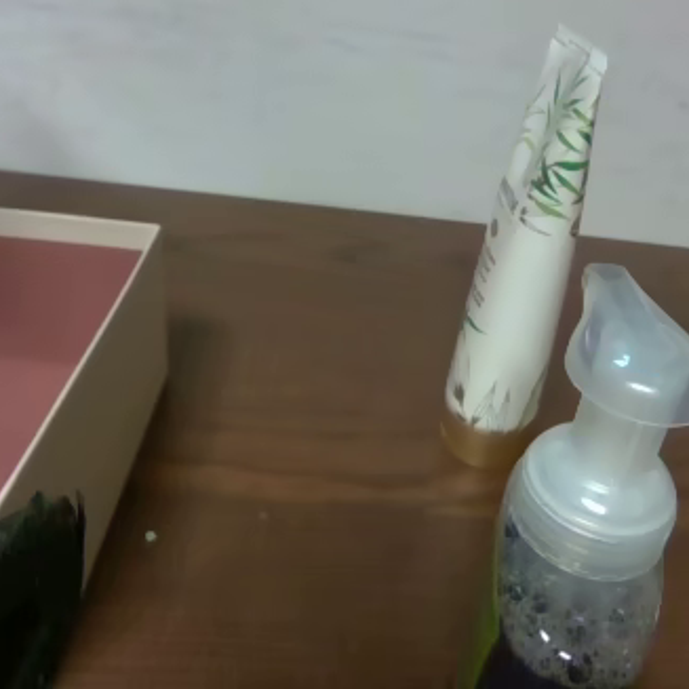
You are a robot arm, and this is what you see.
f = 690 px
How much further along its pointing direction must the tool tip go to reach the level of the foam bottle at (x=595, y=521)?
In the pointing direction, the distance still to close between the jaws and the foam bottle at (x=595, y=521) is 57 millimeters.
Could you work out how far sideways the hand has to go to line up with the foam bottle at (x=595, y=521)?
The TCP must translate sideways to align with the foam bottle at (x=595, y=521), by 43 millimeters to the right.
